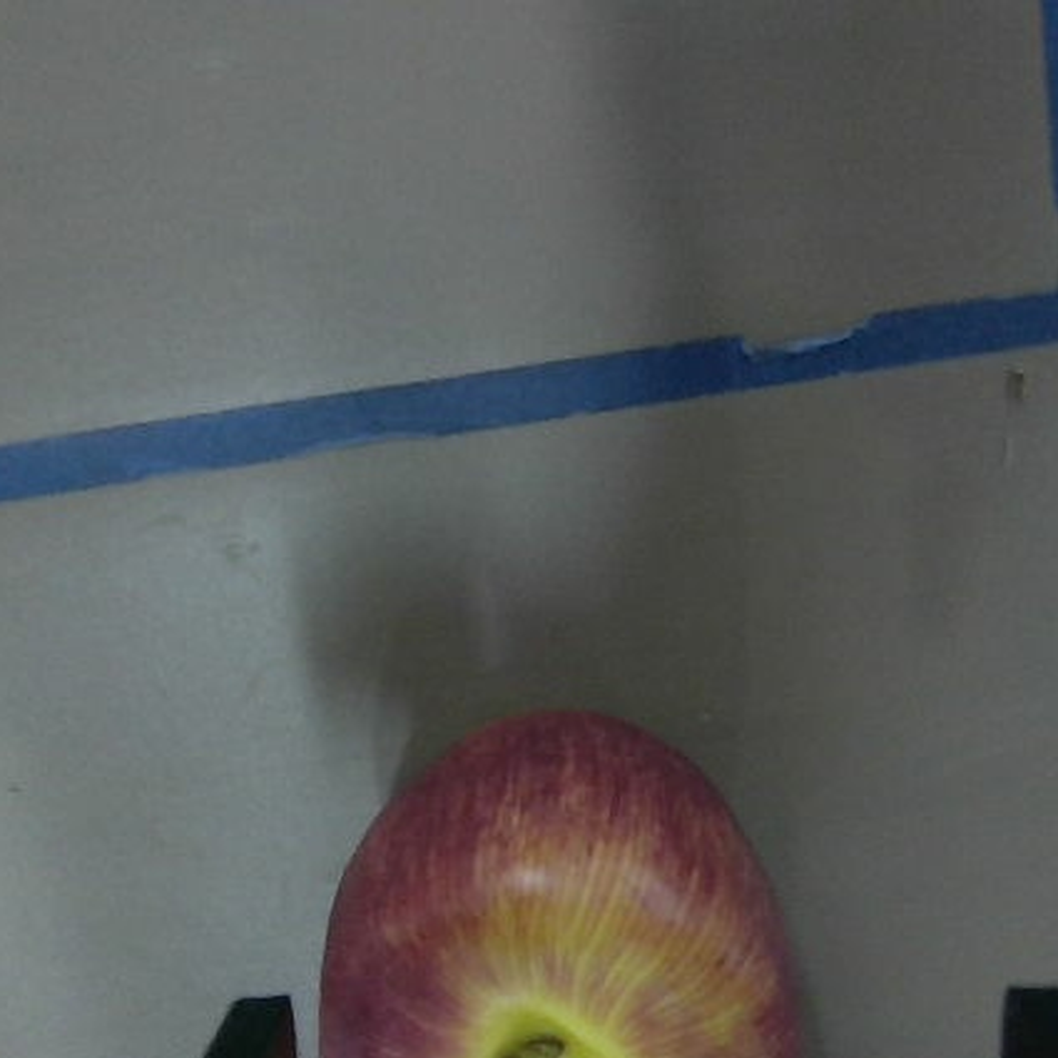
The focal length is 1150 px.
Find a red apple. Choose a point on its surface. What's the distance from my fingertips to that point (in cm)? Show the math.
Where the fingertips would meet: at (641, 1016), depth ~ 16.0 cm
Red apple: at (558, 994), depth ~ 16.1 cm
Ahead = object depth - fingertip depth = 16.1 - 16.0 = 0.1 cm
Right of the fingertips ~ -1.1 cm
Down from the fingertips ~ -0.3 cm
Straight-line distance = sqrt(ahead**2 + right**2 + down**2) = sqrt(0.1**2 + (-1.1)**2 + (-0.3)**2) = 1.1 cm
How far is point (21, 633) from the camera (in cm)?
20.7
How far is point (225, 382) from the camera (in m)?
0.199
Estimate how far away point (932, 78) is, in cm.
19.4
